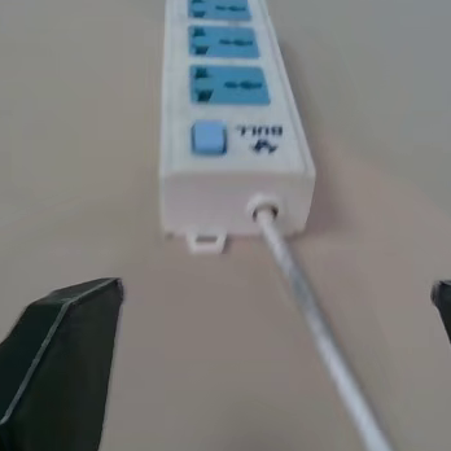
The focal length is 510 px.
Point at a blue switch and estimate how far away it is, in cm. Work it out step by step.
Position in the image: (209, 132)
Edge pixels: (192, 138), (226, 138)
Size in pixels = 226 − 192 = 34 px
Physical size ≈ 1.3 cm
Depth = focal length × physical size ÷ size in pixels = 510 × 1.3 ÷ 34 = 19.5 cm
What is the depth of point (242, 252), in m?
0.218
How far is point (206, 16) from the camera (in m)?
0.265
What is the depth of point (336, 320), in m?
0.194
